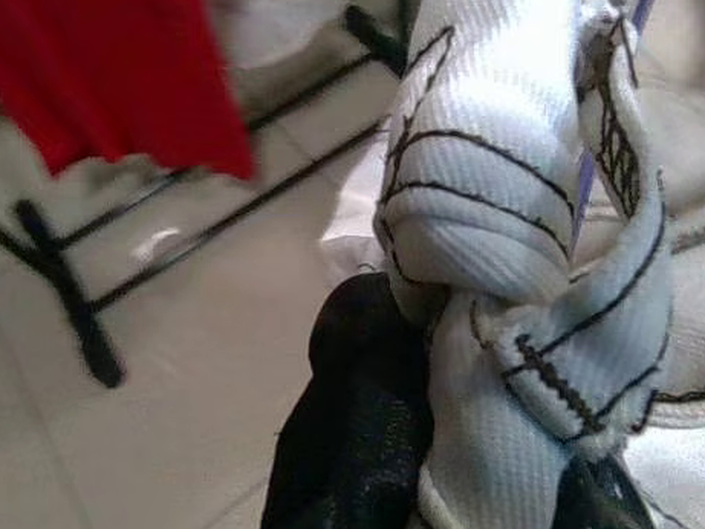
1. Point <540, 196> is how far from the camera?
6.0 cm.
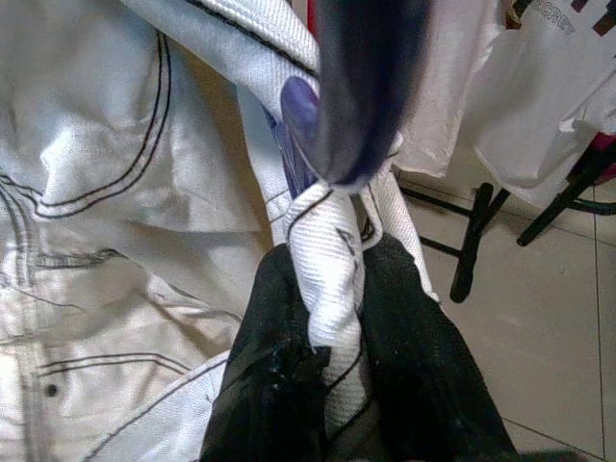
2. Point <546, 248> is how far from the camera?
100.5 cm.
